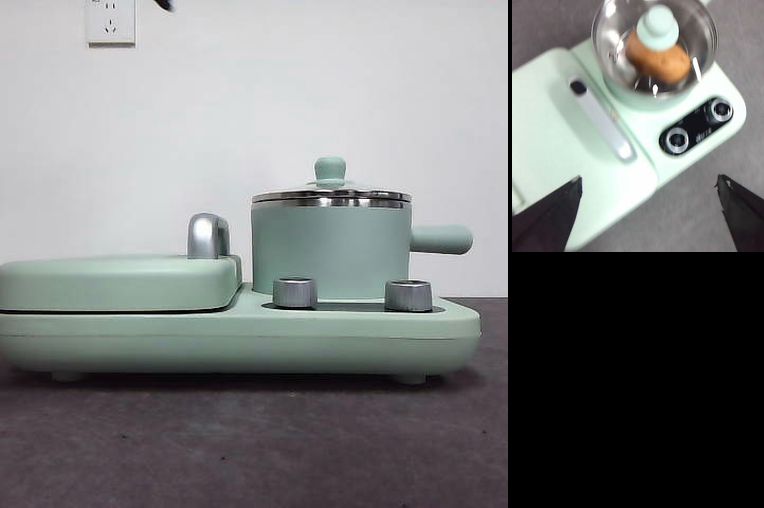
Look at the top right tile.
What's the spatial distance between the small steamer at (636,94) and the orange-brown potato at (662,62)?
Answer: approximately 5.4 centimeters
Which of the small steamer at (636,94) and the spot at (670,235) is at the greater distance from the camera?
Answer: the spot at (670,235)
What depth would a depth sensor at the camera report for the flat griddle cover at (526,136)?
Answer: approximately 33.2 centimeters
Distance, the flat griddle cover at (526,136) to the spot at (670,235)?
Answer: approximately 27.5 centimeters
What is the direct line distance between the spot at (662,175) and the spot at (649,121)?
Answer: approximately 8.4 centimeters
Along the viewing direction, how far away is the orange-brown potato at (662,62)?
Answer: approximately 30.0 centimeters
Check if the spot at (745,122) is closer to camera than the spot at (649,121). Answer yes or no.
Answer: no
